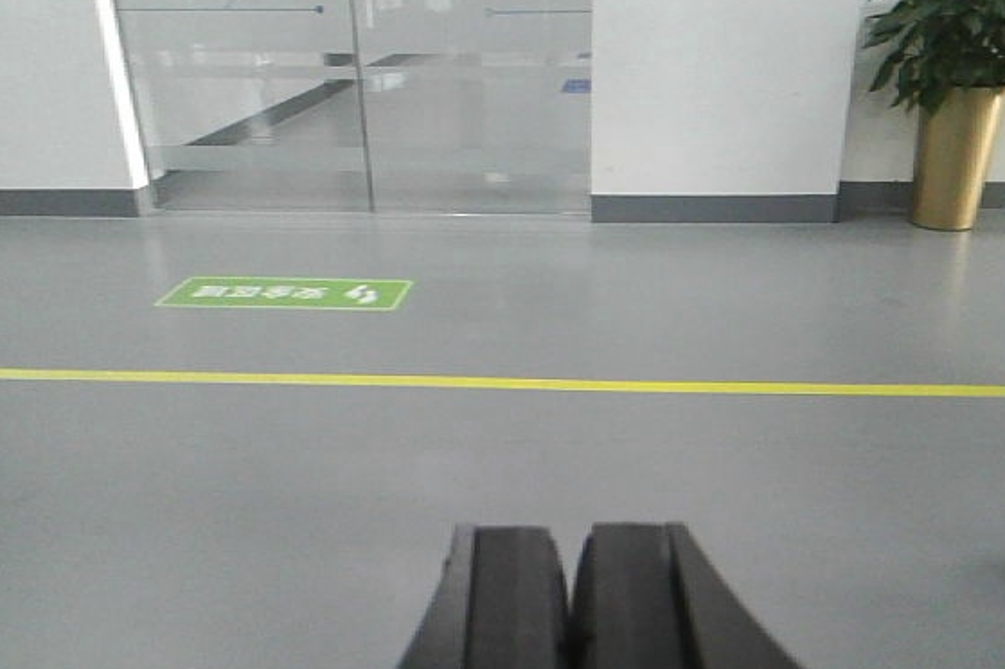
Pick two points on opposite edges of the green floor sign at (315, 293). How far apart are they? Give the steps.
True span ≈ 73.1 cm
Endpoints: (173, 291), (405, 295)
Apparent span = √((405 − 173)² + (295 − 291)²) = 232 px
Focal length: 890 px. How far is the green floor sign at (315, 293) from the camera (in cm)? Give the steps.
Distance from the camera = focal length × true span ÷ apparent span = 890 × 73.1 ÷ 232 = 280.4 cm
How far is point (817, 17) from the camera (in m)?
3.114
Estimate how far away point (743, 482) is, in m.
1.766
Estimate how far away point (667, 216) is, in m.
3.404
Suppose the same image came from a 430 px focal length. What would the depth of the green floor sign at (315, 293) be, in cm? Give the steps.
Distance from the camera = focal length × true span ÷ apparent span = 430 × 73.1 ÷ 232 = 135.5 cm
